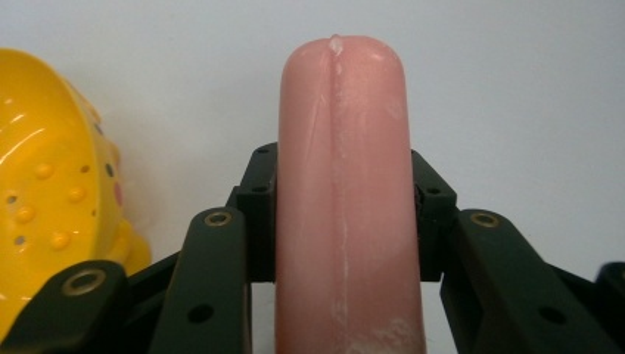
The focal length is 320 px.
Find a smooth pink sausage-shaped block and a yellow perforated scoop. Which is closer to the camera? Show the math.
Smooth pink sausage-shaped block: pixel (348, 291), depth ≈ 6.7 cm
Yellow perforated scoop: pixel (65, 227), depth ≈ 14.0 cm
Comparison: 6.7 < 14.0
Closer: smooth pink sausage-shaped block
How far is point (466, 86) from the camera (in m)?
0.218
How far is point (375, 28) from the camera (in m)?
0.232
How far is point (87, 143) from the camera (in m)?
0.152
